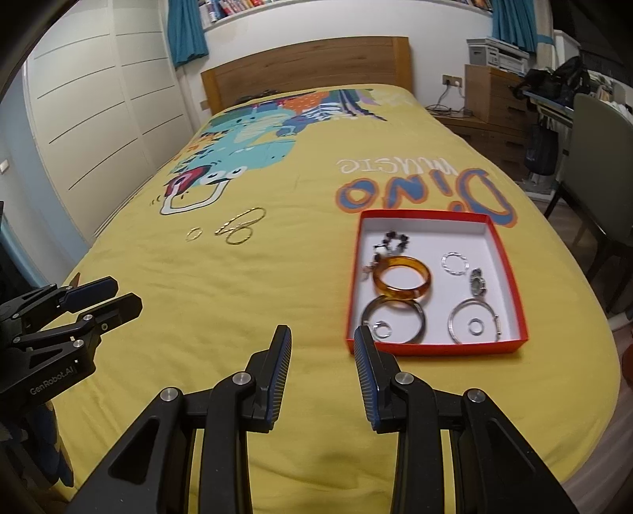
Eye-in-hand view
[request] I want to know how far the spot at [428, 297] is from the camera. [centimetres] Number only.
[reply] 28.2
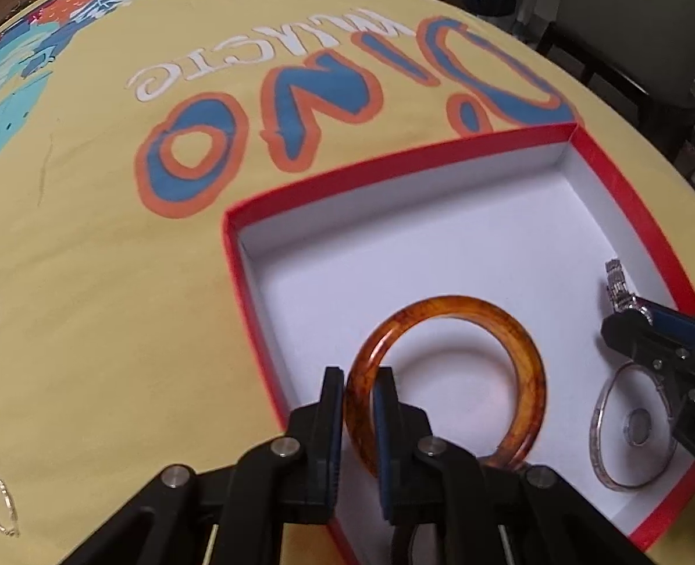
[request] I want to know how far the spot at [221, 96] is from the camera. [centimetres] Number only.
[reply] 23.4
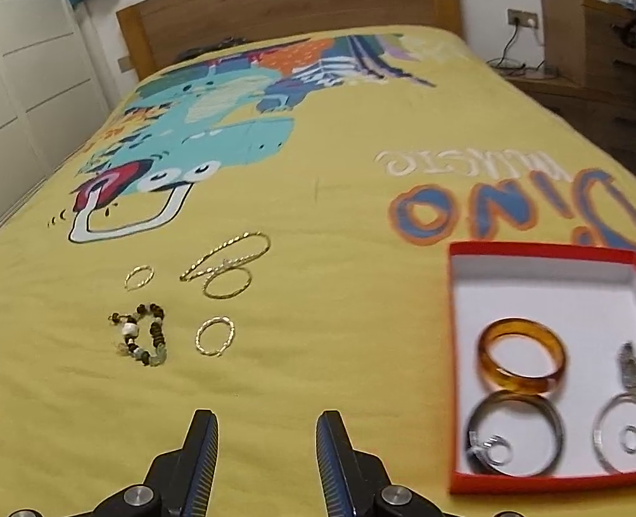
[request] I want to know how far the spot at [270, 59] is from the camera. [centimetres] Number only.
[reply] 131.5
